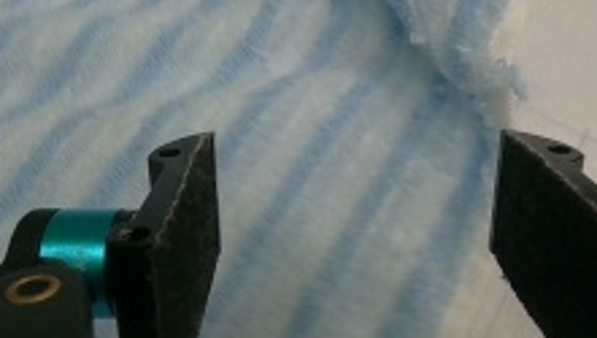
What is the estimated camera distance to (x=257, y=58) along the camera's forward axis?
0.169m

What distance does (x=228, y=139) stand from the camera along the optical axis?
6.06 inches

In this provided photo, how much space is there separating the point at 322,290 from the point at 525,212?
0.056m

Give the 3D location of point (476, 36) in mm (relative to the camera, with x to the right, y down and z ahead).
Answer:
(46, -34, 151)

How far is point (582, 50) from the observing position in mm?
177

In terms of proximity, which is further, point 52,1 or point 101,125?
point 52,1

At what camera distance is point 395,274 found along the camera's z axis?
136 mm

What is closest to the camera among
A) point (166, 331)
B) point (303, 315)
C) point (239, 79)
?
point (166, 331)

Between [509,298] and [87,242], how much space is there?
97mm

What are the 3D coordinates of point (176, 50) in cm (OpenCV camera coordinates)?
(-3.5, -3.4, 16.8)

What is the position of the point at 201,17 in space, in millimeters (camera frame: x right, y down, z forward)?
(-29, -45, 174)

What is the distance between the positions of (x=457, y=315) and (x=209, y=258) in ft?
0.216

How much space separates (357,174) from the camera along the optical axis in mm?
150

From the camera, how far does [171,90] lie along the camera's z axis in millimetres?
161

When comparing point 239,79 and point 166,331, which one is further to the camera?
point 239,79

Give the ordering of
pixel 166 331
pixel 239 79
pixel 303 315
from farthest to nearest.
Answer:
1. pixel 239 79
2. pixel 303 315
3. pixel 166 331

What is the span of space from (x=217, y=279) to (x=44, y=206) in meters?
0.041

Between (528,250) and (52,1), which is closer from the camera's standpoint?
(528,250)

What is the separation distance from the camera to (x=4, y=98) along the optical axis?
0.154 metres

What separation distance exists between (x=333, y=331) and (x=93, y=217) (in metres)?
0.067

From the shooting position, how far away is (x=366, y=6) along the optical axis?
17.3cm

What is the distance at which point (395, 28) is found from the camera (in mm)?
169

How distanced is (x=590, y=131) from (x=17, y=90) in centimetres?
15.6
